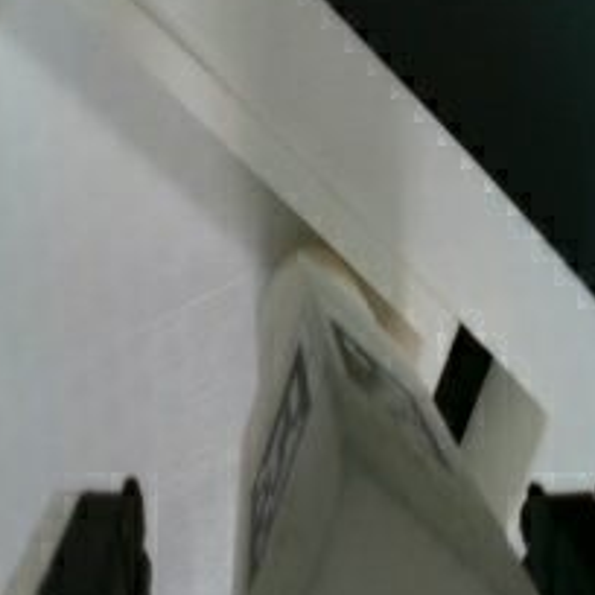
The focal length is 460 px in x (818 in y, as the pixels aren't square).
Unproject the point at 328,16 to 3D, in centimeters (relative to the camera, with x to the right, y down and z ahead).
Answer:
(0.7, -3.5, 10.2)

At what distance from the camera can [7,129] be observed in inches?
4.93

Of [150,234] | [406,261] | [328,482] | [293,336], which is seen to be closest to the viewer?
[328,482]

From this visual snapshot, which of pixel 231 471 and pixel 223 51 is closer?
pixel 223 51

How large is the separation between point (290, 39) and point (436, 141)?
0.037 m

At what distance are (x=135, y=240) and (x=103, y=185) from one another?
12mm

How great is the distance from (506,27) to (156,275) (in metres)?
0.111

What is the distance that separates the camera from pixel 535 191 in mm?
142

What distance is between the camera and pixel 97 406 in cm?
13.9

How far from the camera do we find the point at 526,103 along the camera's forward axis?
0.138 meters

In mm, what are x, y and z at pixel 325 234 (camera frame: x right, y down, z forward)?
(7, -8, 110)

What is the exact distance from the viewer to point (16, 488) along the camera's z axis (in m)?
0.140

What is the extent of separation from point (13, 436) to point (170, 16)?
0.290 feet

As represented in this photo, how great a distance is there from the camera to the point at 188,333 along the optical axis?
138 mm

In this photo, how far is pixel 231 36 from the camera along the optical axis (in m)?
0.102

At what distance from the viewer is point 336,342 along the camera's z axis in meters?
0.079

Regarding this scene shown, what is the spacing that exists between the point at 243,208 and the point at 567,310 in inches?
3.47

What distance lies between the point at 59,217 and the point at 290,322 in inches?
2.99

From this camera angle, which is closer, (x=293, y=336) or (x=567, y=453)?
(x=293, y=336)

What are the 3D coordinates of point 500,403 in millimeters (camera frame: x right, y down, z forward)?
(62, 18, 141)

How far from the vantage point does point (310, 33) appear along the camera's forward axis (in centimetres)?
10.3

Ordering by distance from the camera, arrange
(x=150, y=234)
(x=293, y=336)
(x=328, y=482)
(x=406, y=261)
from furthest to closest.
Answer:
(x=150, y=234) > (x=406, y=261) > (x=293, y=336) > (x=328, y=482)

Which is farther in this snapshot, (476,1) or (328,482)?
(476,1)
